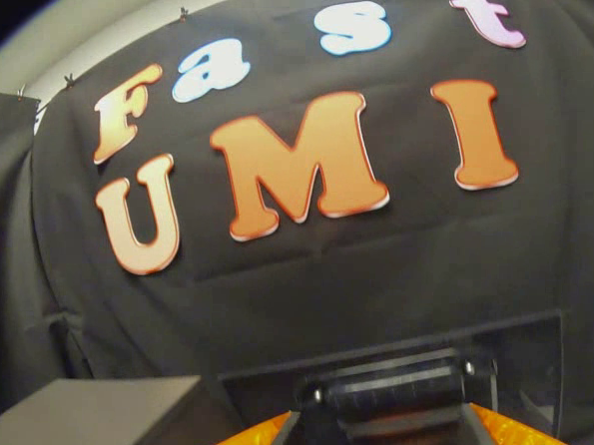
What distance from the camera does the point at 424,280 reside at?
0.706 meters

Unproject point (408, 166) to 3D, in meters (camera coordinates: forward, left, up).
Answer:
(0.718, -0.248, 0.157)

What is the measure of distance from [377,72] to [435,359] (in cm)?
76.9

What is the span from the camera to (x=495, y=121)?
26.41 inches

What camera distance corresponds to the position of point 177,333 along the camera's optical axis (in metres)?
0.876

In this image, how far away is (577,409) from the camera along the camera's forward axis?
1.910 feet

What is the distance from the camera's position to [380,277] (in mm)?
731

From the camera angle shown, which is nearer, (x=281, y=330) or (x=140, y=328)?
(x=281, y=330)

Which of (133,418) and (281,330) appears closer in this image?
(133,418)

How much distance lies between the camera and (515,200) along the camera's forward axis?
25.89 inches

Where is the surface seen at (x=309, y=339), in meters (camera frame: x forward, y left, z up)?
(0.774, -0.024, -0.335)

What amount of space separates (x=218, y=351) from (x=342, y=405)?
0.660 meters

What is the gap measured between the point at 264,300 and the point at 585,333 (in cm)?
90.8

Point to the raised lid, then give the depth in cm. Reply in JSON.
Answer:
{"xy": [389, 401], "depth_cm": 26.5}

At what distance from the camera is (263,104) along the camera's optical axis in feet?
2.649

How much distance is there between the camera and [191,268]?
847mm

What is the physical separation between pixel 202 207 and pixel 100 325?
608 millimetres

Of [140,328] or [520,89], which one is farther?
[140,328]
